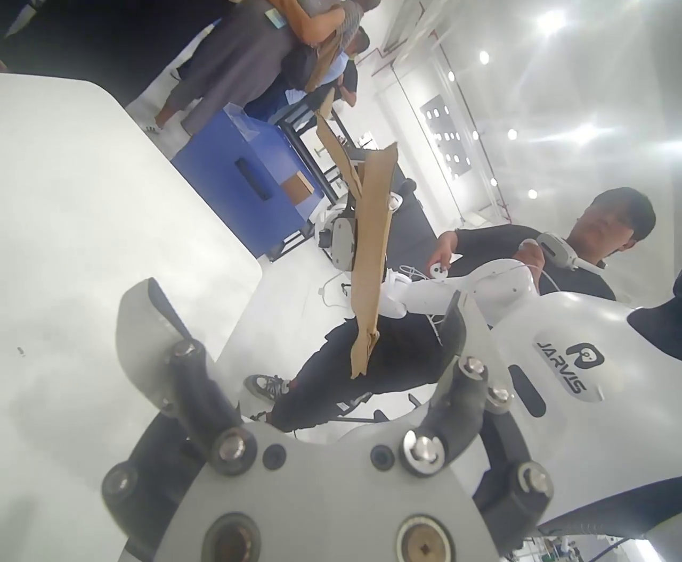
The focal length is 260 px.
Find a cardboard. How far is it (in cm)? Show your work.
Position in the image: (297, 186)
Opposite edges: (290, 177), (305, 199)
Size in the image = √((305 - 290)² + (199 - 177)²) = 27 px
True size ≈ 8.5 cm
Depth = focal length · true size / size in the image = 260 · 8.5 / 27 = 81.9 cm
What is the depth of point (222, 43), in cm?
120.4
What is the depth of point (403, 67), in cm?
569.6
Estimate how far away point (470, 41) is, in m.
4.538
